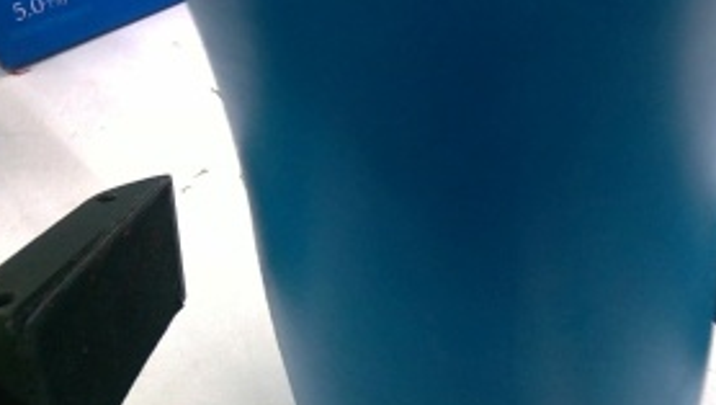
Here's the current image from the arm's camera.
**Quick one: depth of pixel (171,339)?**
About 6.9 inches

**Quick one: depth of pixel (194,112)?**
About 10.9 inches

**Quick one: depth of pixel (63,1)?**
About 13.5 inches

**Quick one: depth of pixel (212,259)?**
About 7.8 inches

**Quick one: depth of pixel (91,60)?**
About 13.5 inches

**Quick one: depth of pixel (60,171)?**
About 10.0 inches

